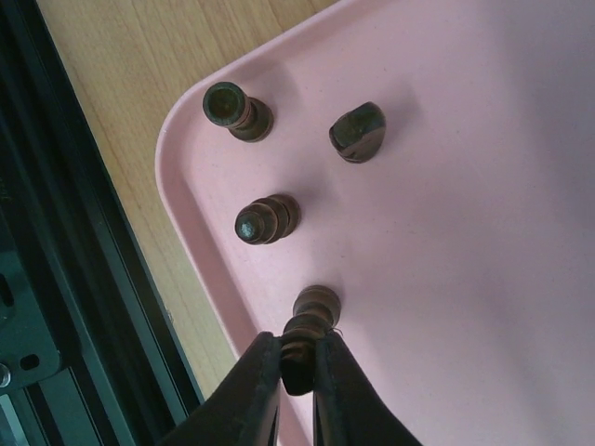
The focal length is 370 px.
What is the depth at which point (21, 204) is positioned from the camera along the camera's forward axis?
0.166 metres

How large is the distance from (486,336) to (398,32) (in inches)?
4.52

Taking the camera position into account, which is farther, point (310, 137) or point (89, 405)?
point (89, 405)

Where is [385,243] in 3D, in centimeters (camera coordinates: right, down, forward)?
(3.3, 0.8, 13.7)

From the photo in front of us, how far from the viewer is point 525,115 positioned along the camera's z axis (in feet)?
0.408

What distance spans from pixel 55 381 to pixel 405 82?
204mm

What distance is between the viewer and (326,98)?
135 mm

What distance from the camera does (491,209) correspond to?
12.9 cm

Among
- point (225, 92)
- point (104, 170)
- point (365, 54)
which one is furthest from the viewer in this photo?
point (104, 170)

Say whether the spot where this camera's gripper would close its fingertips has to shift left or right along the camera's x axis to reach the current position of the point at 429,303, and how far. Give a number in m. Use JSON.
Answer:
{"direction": "right", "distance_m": 0.048}

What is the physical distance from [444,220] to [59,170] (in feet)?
0.555

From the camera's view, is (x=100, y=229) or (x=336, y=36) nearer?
(x=336, y=36)

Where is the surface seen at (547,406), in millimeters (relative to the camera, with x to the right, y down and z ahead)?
(90, 67, 131)

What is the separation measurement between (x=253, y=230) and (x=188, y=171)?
0.058 metres

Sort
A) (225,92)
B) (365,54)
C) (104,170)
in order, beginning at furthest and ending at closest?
(104,170) → (365,54) → (225,92)

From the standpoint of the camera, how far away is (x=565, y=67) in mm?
121

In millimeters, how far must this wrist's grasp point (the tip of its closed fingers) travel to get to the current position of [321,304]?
36

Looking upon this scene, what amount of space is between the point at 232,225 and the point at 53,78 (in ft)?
0.350

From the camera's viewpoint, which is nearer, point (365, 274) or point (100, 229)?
point (365, 274)

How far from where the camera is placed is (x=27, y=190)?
16.6 centimetres

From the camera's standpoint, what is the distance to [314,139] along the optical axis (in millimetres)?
138

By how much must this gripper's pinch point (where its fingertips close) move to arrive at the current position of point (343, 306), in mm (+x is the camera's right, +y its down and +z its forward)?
(17, -1, 46)

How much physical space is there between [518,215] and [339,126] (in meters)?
0.075

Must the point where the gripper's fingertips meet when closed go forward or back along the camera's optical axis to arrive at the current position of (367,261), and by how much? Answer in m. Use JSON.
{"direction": "forward", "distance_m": 0.043}

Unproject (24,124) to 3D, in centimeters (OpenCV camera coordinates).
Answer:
(-12.5, -4.5, 16.5)

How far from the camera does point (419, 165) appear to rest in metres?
0.132

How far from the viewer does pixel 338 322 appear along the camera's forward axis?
14.2cm
